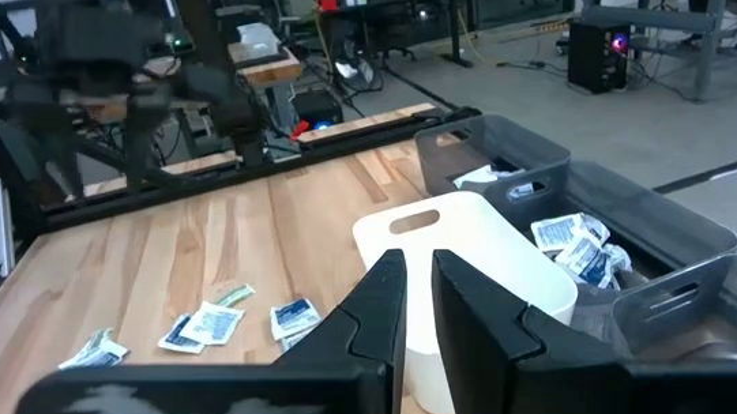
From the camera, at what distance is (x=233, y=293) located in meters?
0.513

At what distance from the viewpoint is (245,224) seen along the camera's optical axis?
2.136 feet

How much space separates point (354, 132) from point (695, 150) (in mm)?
2166

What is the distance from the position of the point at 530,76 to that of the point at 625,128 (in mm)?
1321

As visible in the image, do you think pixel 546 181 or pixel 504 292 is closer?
pixel 504 292

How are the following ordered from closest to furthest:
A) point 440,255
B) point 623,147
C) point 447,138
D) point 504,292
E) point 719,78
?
point 504,292, point 440,255, point 447,138, point 623,147, point 719,78

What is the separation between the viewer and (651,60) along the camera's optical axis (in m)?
3.145

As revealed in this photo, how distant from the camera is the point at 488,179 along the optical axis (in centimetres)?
58.4

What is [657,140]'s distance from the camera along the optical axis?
7.680 feet

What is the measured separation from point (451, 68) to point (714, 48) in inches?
93.02

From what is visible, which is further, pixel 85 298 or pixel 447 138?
pixel 447 138

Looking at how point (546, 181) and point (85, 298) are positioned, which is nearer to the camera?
point (546, 181)

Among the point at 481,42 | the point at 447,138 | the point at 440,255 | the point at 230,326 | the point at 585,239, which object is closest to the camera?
the point at 440,255

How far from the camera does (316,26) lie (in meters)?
3.907

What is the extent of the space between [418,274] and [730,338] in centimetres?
26.9

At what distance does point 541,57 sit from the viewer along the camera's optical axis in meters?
4.025

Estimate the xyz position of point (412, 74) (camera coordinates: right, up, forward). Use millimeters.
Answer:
(431, 1300, 4284)

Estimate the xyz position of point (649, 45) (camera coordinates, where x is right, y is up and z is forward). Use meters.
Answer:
(1.828, 1.051, 2.759)

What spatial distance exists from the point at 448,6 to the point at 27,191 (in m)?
4.217

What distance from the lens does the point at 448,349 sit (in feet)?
0.299

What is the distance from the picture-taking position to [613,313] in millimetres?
296

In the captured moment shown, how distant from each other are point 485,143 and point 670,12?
8.003 feet

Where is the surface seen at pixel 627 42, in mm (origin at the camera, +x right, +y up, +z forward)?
(1740, 1103, 2856)
